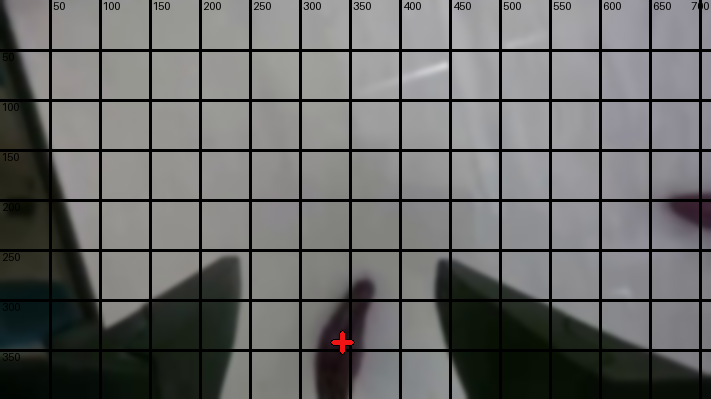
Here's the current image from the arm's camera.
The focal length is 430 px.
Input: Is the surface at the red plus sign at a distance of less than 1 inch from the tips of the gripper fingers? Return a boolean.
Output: False
